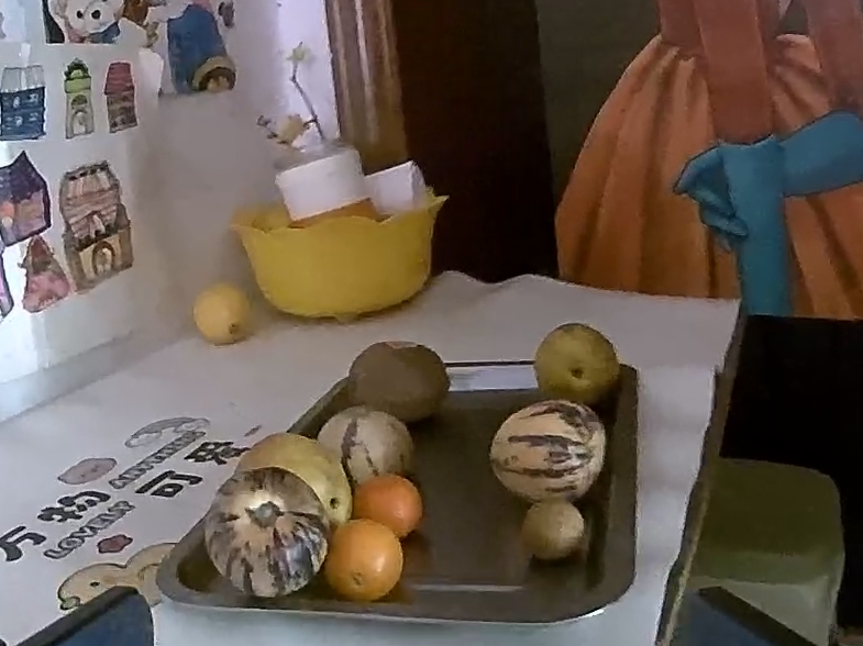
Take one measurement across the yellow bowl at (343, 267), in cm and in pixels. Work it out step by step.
Actual size ≈ 16.7 cm
Edge pixels: (252, 267), (432, 252)
Size in pixels = sqrt((432 - 252)^2 + (267 - 252)^2) = 181 px
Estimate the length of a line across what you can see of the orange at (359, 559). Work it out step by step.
Actual size ≈ 3.0 cm
Edge pixels: (327, 552), (401, 570)
Size in pixels = sqrt((401 - 327)^2 + (570 - 552)^2) = 76 px
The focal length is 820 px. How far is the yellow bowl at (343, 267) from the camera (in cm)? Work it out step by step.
Distance from the camera = focal length * actual size / size in pixels = 820 * 16.7 / 181 = 75.7 cm
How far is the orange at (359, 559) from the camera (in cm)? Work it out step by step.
Distance from the camera = focal length * actual size / size in pixels = 820 * 3.0 / 76 = 32.4 cm
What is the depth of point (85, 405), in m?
0.606
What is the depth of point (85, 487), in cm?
46.6
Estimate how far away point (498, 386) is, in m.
0.551
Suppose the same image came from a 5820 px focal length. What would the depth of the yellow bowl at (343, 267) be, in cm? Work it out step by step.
Distance from the camera = focal length * actual size / size in pixels = 5820 * 16.7 / 181 = 537.0 cm
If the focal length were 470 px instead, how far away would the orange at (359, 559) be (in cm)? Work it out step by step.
Distance from the camera = focal length * actual size / size in pixels = 470 * 3.0 / 76 = 18.6 cm
